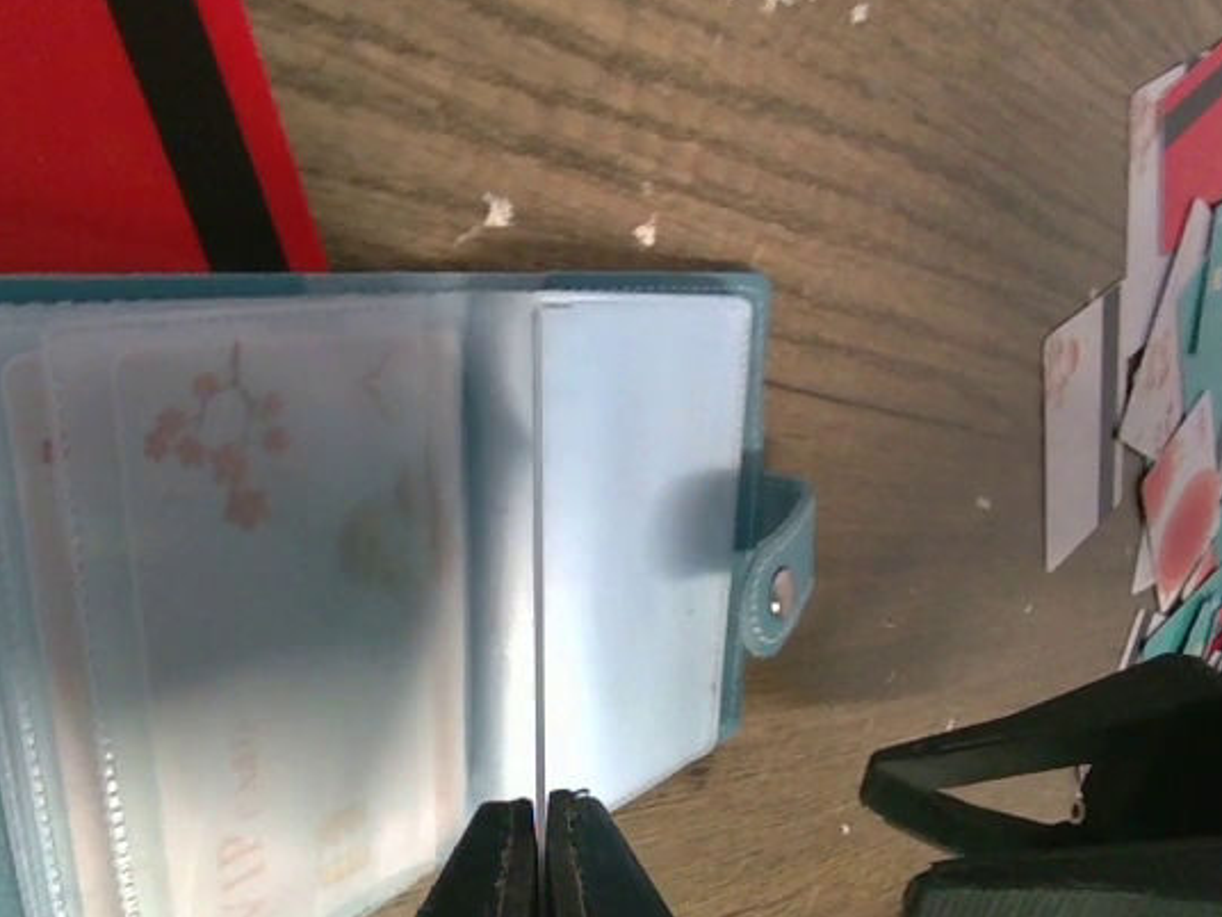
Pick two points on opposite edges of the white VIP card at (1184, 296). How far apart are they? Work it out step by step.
True size ≈ 8.9 cm
Endpoints: (1142, 455), (1209, 208)
Apparent size = √((1209 - 1142)² + (455 - 208)²) = 256 px
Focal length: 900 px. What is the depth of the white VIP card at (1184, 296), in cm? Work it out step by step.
Distance from the camera = focal length × true size / apparent size = 900 × 8.9 / 256 = 31.3 cm
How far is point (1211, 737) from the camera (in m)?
0.191
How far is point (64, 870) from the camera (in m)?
0.111
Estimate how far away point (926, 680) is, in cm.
27.0
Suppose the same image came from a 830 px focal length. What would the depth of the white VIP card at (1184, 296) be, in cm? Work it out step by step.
Distance from the camera = focal length × true size / apparent size = 830 × 8.9 / 256 = 28.9 cm
